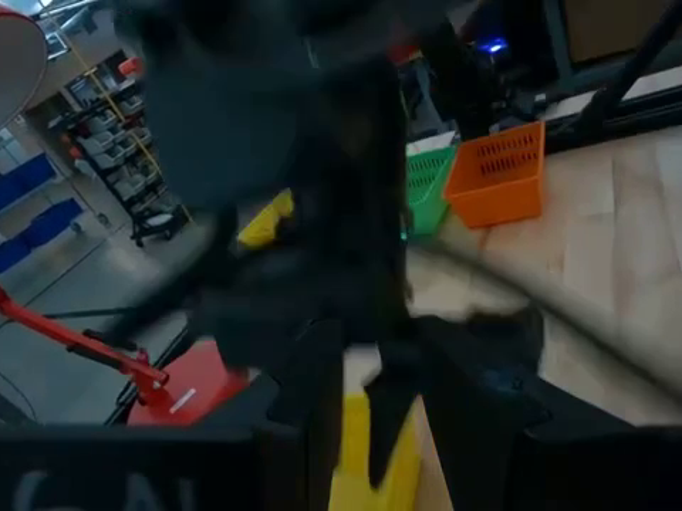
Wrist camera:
[request] Is the point at (x=553, y=254) more in the foreground than the point at (x=121, y=141)?
A: Yes B: No
[reply] A
[request] For my depth test, please say which of the point at (x=85, y=107) and the point at (x=627, y=39) is the farther object.
A: the point at (x=85, y=107) B: the point at (x=627, y=39)
[reply] A
[request] Depth ordering question: the point at (x=522, y=212) in front of the point at (x=645, y=229) relative to the camera?
A: No B: Yes
[reply] A
[request] Estimate the distance from the camera to the point at (x=155, y=409).
A: 20.6 inches B: 32.4 inches C: 13.0 inches D: 8.3 inches
[reply] A
[request] how far is the point at (x=85, y=107) from the point at (x=155, y=409) in real life
A: 510.3 inches B: 902.8 inches C: 163.0 inches D: 288.4 inches
[reply] C
